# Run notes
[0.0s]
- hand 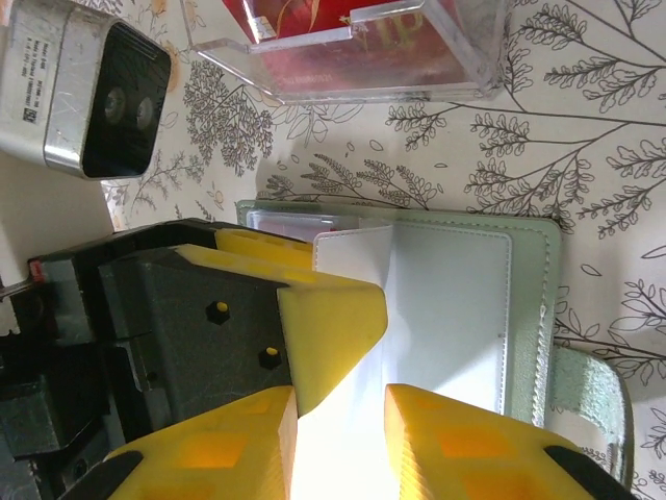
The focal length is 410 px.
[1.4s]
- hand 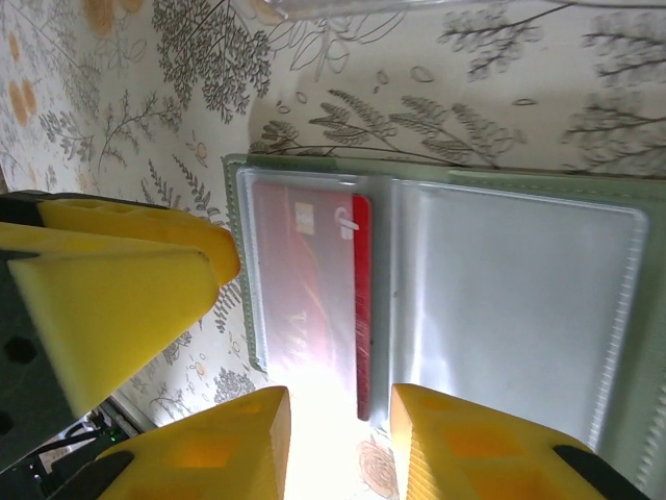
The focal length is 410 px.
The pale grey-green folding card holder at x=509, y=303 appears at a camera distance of 11.0cm.
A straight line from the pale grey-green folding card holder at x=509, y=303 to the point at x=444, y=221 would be 2.8cm long.
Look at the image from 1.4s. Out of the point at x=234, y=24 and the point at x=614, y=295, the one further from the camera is the point at x=234, y=24.
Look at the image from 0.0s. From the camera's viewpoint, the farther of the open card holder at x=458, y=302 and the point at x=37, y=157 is the open card holder at x=458, y=302.
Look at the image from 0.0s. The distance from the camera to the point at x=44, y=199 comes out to 12.3cm.
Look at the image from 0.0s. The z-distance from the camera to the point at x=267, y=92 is 19.2cm.
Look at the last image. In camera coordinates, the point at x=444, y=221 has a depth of 11.3cm.
